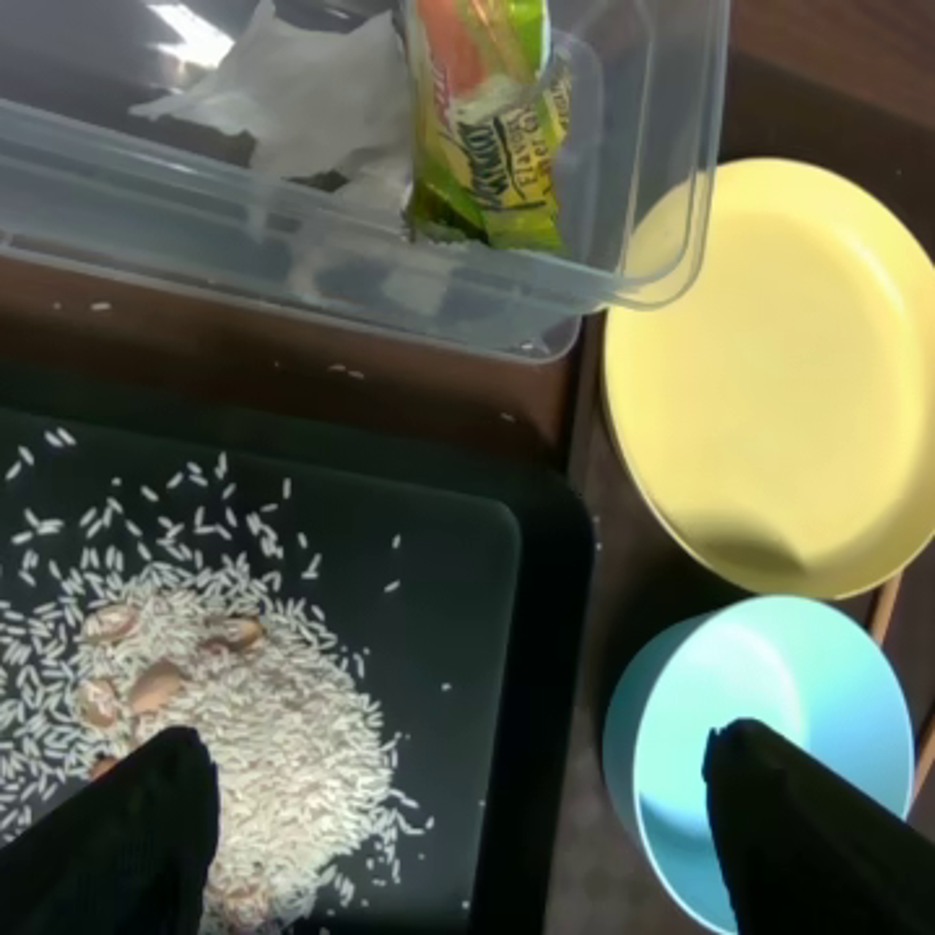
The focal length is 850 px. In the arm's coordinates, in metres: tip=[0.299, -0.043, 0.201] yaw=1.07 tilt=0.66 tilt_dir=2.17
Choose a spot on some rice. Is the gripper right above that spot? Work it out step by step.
Rice: at (214, 702)
Spot straight below the gripper: (249, 633)
Error right in the image ~ -0.010 m
Error up in the image ~ -0.023 m
Image right, in the arm's axes = (cos(yaw), sin(yaw)) = (cos(1.07), sin(1.07)) = (0.480, 0.877)
Image up, in the arm's axes = (-sin(yaw), cos(yaw)) = (-0.877, 0.480)
Move = error right * image right + error up * image up = -0.010 * (0.480, 0.877) + (-0.023) * (-0.877, 0.480) = (0.015, -0.020) m
New position = tip + move = (0.299, -0.043) + (0.015, -0.020) = (0.314, -0.063) m
Length of the move = sqrt(0.015**2 + (-0.020)**2) = 0.025 m
Lined up (within 0.02 m)? 0.025 >= 0.02, so no
